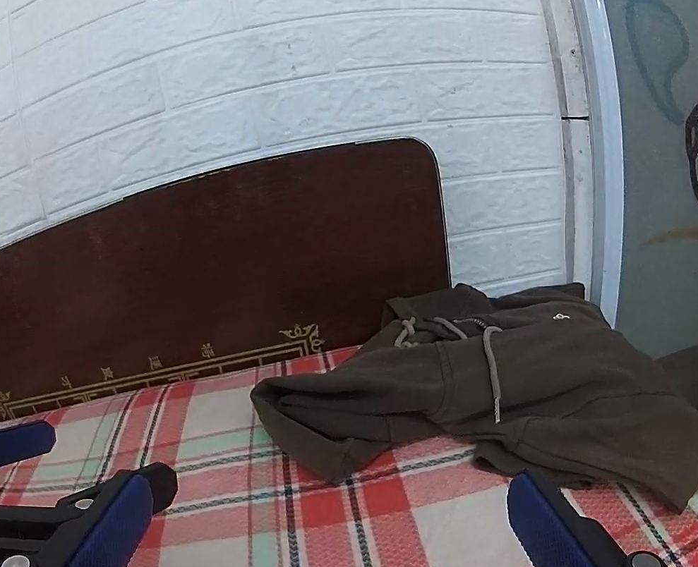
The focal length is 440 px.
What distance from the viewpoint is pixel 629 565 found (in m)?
0.06

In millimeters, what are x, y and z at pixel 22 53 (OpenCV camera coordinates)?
(-382, -298, 367)

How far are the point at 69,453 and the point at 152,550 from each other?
0.19 m

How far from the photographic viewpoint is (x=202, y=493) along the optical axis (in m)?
0.32

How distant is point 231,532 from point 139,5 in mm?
542

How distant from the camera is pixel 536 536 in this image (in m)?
0.09

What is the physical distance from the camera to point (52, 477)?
1.127ft

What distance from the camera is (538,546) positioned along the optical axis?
8.4 centimetres

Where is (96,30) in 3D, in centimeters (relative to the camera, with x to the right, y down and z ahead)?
(-28.1, -30.6, 38.3)

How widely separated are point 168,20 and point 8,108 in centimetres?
22.3

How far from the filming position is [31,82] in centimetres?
38.2

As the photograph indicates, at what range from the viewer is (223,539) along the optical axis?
10.79 inches

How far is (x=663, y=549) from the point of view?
0.20m

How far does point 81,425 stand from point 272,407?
27.1 cm

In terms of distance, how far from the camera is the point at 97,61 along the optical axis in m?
0.40

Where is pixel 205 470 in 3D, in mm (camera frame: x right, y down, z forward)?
(-126, 163, 344)
